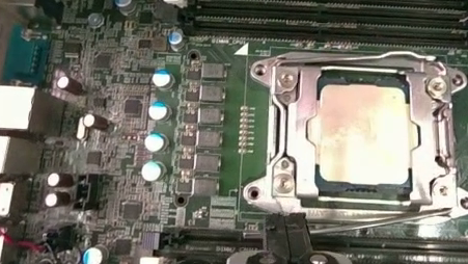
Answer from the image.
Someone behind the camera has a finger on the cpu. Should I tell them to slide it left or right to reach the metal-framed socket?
left
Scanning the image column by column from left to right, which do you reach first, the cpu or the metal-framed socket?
the metal-framed socket
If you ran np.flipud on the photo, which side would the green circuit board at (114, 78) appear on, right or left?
left
